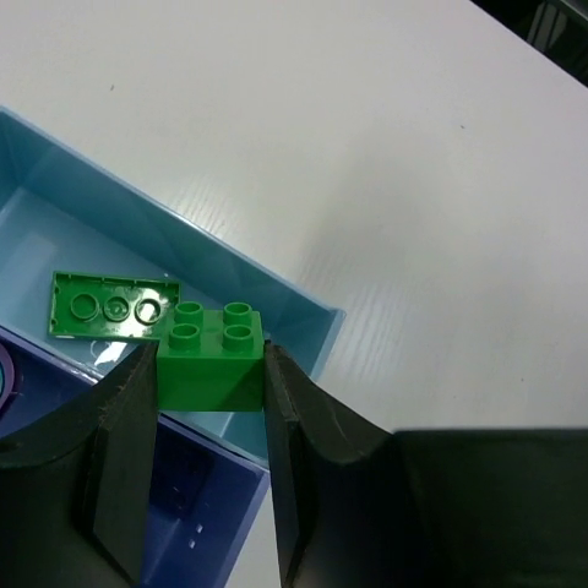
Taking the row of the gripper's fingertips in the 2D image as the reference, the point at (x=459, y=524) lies below it.
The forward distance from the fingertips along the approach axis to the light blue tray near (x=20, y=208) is 11.2 cm.
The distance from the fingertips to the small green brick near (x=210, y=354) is 1.2 cm.
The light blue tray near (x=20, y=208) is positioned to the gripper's left.
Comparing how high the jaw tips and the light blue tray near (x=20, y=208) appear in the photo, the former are lower.
